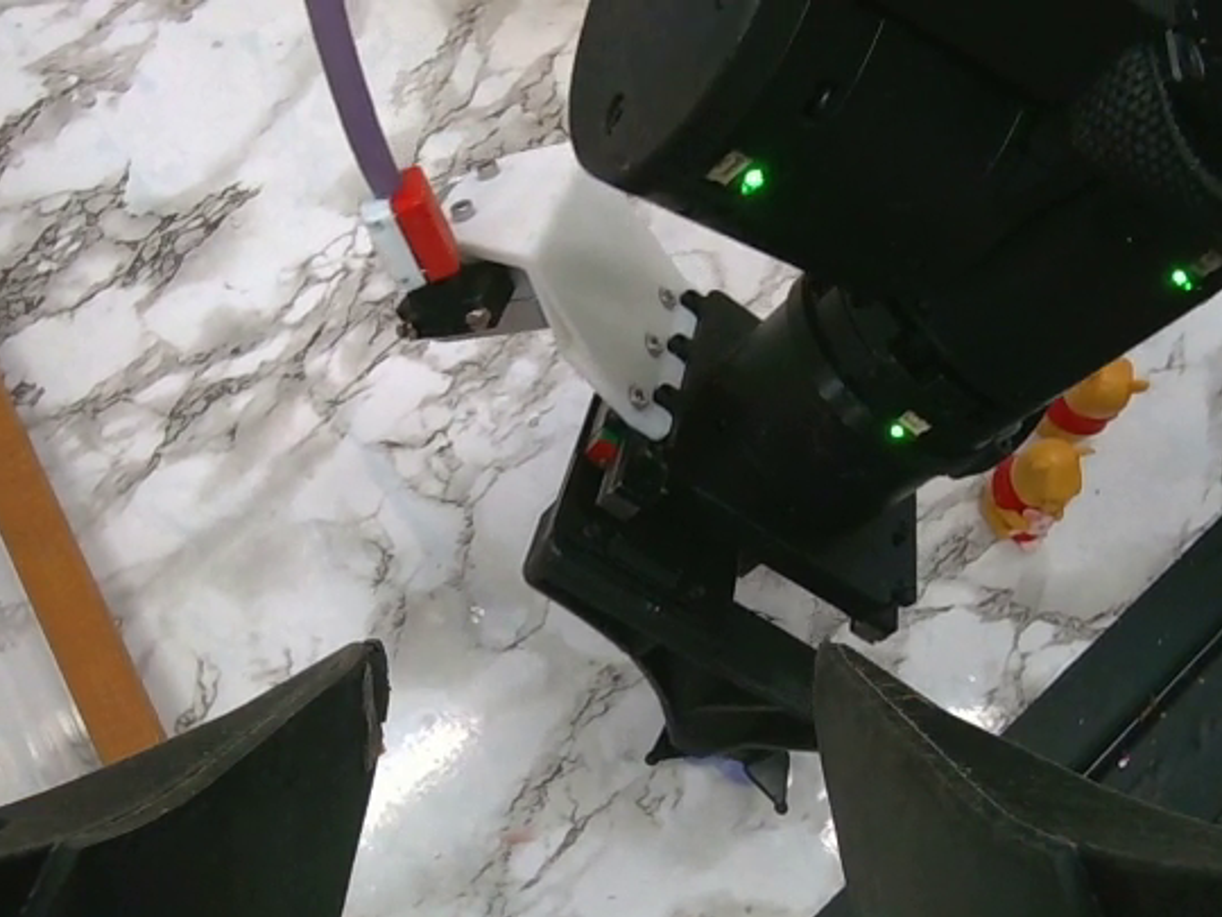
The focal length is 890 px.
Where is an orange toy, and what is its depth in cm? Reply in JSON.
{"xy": [1033, 485], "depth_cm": 33.0}
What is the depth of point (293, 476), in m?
0.352
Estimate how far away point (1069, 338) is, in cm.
16.5
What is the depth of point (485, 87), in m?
0.406
